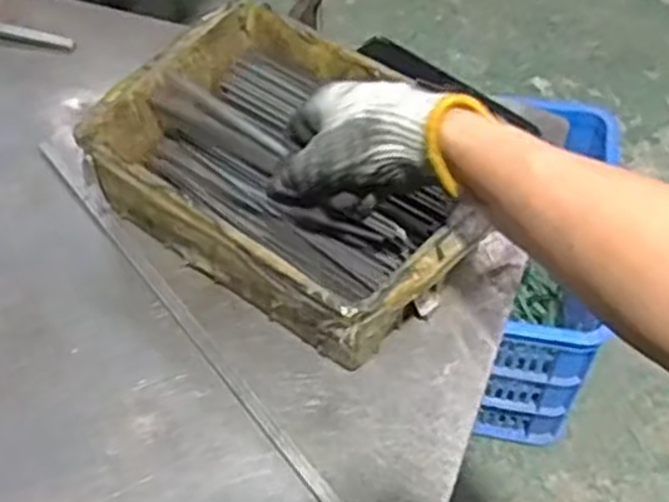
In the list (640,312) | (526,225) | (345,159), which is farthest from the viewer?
(345,159)

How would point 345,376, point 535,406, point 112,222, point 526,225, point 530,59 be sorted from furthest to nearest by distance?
point 530,59 → point 535,406 → point 112,222 → point 345,376 → point 526,225

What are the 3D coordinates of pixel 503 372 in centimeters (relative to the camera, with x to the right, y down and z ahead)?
(21.6, 15.6, 111.1)

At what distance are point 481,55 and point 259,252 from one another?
136.4cm

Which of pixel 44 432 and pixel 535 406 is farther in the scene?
pixel 535 406

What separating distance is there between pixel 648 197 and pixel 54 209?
406 millimetres

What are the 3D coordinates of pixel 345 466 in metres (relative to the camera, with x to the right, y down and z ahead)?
(0.006, 0.123, 0.489)

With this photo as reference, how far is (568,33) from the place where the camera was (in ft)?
5.80

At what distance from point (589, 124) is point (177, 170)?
0.79 meters

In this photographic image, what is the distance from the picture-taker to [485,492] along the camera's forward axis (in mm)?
1196

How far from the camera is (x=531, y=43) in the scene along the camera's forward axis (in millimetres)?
1759

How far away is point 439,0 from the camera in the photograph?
6.023 feet

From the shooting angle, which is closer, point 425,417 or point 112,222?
point 425,417

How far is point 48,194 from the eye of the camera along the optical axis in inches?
23.99

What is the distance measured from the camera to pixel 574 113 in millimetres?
1217

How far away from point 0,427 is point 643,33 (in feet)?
5.21

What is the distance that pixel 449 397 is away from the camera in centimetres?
52.3

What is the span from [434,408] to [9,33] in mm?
485

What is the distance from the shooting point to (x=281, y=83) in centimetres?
62.3

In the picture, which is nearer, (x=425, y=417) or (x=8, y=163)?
(x=425, y=417)

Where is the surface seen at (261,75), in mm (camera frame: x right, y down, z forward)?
(-54, -130, 627)

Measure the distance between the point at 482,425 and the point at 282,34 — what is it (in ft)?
2.53

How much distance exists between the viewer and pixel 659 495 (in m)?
1.19
